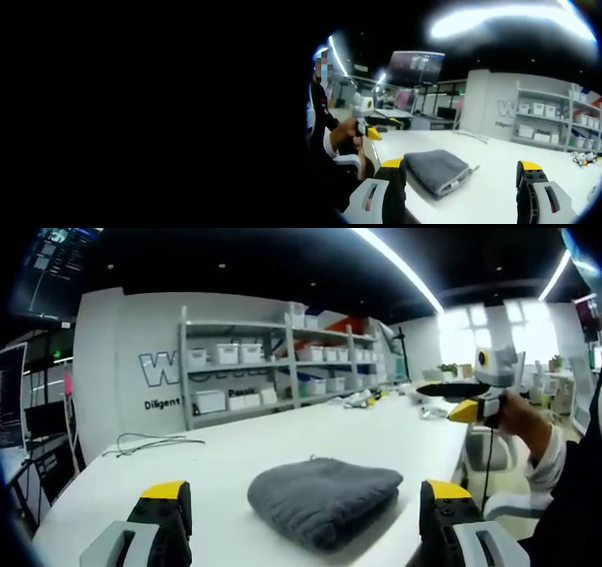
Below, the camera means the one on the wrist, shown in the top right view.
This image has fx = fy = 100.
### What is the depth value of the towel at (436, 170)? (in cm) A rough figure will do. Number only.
24

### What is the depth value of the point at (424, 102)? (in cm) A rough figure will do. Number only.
503

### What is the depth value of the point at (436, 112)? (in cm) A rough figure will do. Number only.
451

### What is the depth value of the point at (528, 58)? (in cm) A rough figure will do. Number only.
185

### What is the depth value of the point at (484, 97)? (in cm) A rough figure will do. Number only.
283

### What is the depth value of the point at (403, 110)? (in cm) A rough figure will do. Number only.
83

